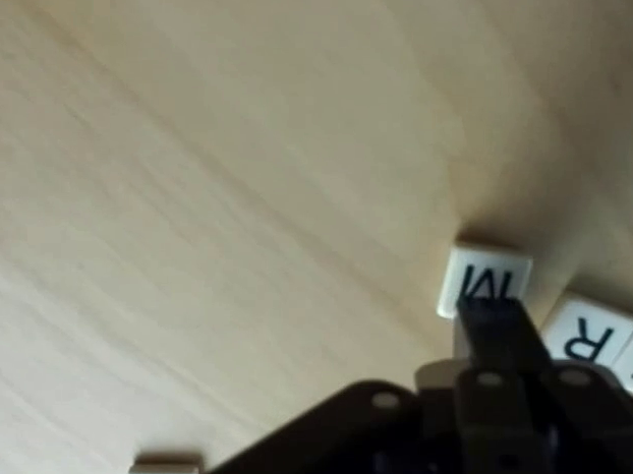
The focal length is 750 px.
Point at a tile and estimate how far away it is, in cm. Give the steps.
Position in the image: (487, 273)
Edges: (444, 280), (525, 289)
Apparent size = √((525 − 444)² + (289 − 280)²) = 81 px
True size ≈ 1.9 cm
Distance = focal length × true size ÷ apparent size = 750 × 1.9 ÷ 81 = 17.6 cm
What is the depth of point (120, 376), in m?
0.189
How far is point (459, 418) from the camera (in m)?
0.115
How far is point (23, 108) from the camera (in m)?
0.159
